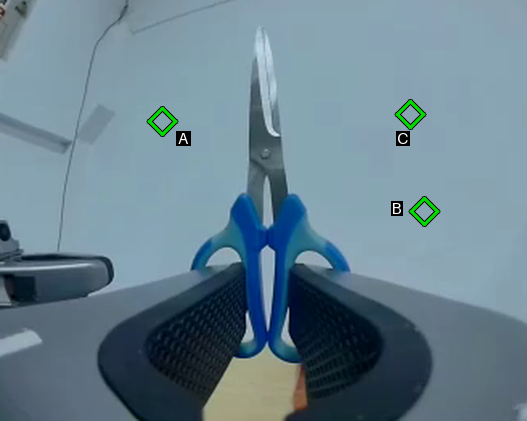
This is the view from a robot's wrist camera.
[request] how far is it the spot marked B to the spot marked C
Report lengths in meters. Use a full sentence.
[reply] Taking depth into account, the spot marked B and the spot marked C are 0.316 metres apart.
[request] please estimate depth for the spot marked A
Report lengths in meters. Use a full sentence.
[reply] From the viewpoint of this photo, the spot marked A is 0.901 metres away.
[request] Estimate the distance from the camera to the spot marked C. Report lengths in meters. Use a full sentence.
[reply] The spot marked C appears at a camera distance of 0.677 metres.
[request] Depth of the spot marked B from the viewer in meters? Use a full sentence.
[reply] The spot marked B appears at a camera distance of 0.668 metres.
